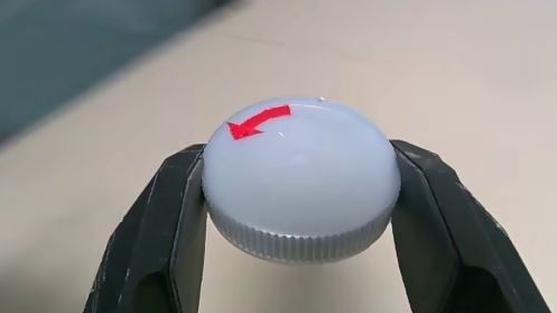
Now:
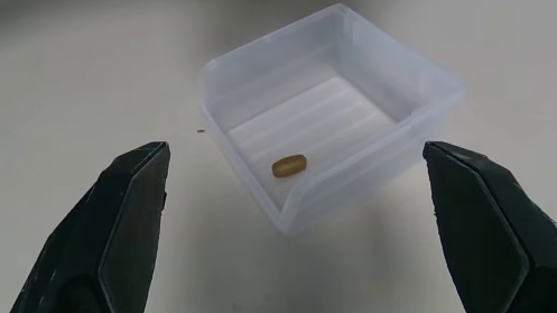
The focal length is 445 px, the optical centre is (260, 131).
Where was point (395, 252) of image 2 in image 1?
out of view
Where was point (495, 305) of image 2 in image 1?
on the gripper
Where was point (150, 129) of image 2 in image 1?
out of view
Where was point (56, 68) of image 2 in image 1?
out of view
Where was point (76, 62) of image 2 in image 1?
out of view
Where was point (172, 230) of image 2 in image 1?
out of view
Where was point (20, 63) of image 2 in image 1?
out of view
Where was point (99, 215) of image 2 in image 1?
on the gripper
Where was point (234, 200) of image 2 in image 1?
out of view
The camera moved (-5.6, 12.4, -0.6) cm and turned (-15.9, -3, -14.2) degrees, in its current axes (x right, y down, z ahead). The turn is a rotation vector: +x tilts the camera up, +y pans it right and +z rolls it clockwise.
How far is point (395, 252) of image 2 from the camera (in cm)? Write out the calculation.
In image 1: out of view, so can't triangulate
Depth by eye: about 19.2 cm
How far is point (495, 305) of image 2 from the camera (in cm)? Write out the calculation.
In image 1: it moves with the camera, so can't triangulate
Depth by eye: about 8.4 cm
